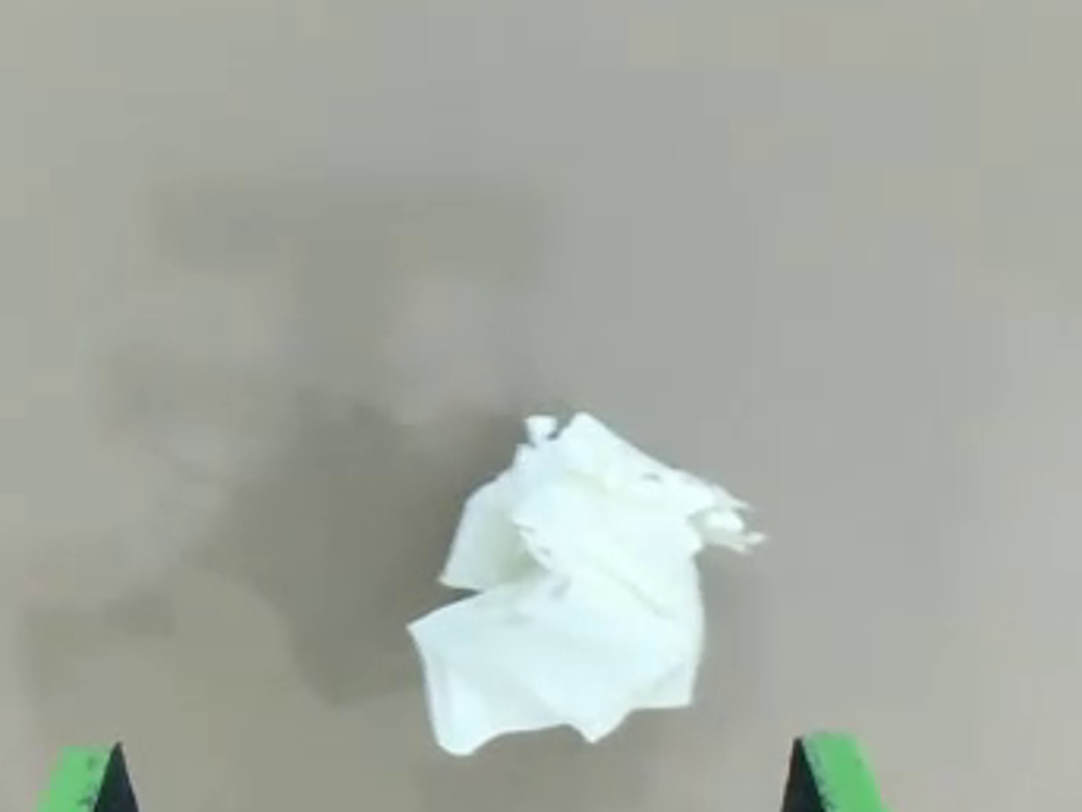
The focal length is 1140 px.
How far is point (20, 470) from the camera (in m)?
0.225
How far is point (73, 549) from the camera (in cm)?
22.7
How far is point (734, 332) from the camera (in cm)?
24.3
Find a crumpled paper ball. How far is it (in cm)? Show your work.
Position in the image: (580, 593)
Edges: (519, 732), (644, 454)
Span in the image = √((644 - 519)² + (732 - 454)²) = 305 px
Actual span ≈ 5.7 cm
Depth = focal length × actual span / span in the image = 1140 × 5.7 / 305 = 21.3 cm
